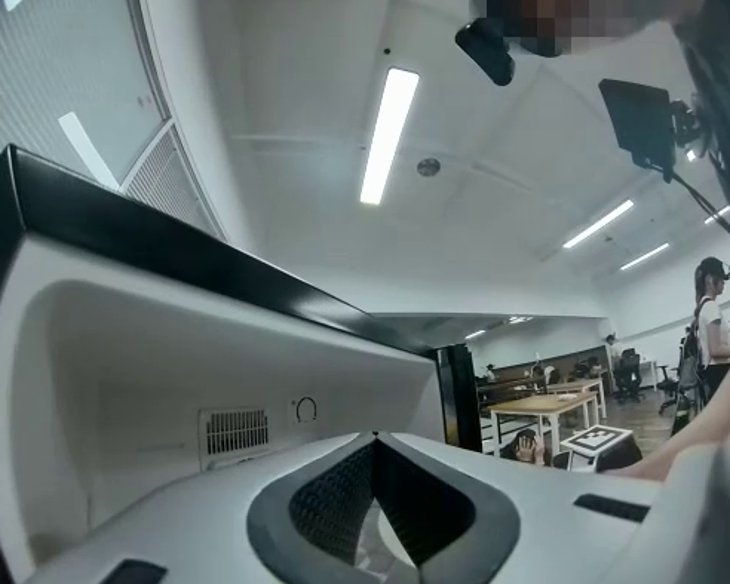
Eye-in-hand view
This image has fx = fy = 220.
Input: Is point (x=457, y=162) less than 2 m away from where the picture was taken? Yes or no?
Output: No.
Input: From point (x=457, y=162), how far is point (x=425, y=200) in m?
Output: The 3D distance between point (x=457, y=162) and point (x=425, y=200) comes to 0.63 m.
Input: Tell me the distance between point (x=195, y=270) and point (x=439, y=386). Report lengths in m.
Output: Straight-line distance, point (x=195, y=270) to point (x=439, y=386): 0.33 m.
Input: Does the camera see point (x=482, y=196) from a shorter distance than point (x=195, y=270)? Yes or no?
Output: No.
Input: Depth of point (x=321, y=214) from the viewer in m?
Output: The distance between the camera and point (x=321, y=214) comes out to 2.86 m.
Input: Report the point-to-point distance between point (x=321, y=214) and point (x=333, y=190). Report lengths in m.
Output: As the crow flies, point (x=321, y=214) to point (x=333, y=190) is 0.38 m.
